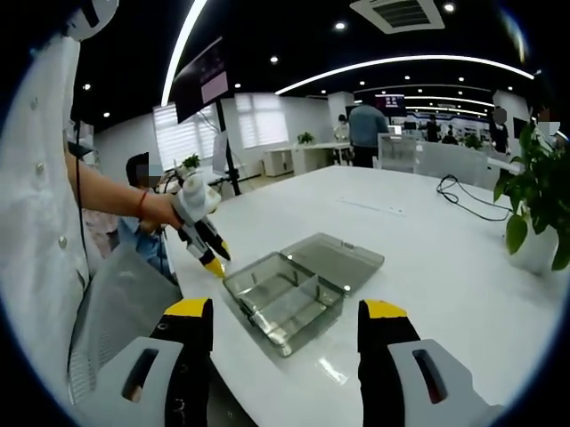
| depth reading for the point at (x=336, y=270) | 0.298 m |
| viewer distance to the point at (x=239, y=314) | 0.268 m |
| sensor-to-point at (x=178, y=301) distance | 0.309 m |
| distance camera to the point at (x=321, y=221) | 0.528 m |
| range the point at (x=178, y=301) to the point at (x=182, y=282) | 0.055 m |
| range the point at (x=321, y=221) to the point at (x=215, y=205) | 0.311 m |
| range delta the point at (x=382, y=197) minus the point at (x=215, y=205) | 0.313 m |
